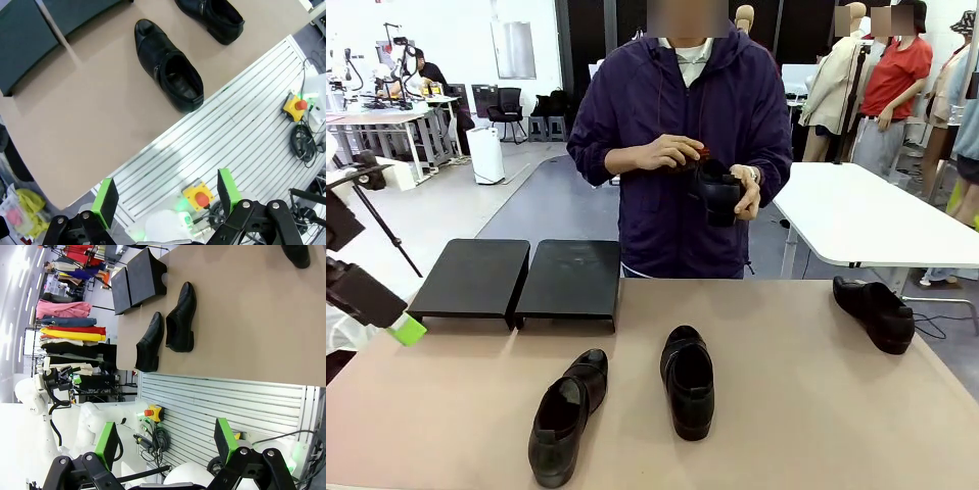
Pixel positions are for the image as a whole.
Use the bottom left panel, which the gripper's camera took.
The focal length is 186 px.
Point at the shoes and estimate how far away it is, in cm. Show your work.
Location: (150, 342)
Edges: (144, 371), (154, 313)
Span in pixels = √((154 - 144)² + (371 - 313)²) = 59 px
True span ≈ 26.6 cm
Distance = focal length · true span / span in pixels = 186 · 26.6 / 59 = 83.9 cm
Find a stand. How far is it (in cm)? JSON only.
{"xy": [140, 278], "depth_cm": 82.2}
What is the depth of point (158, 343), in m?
0.81
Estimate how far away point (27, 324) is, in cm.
399.3
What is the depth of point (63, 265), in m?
3.20
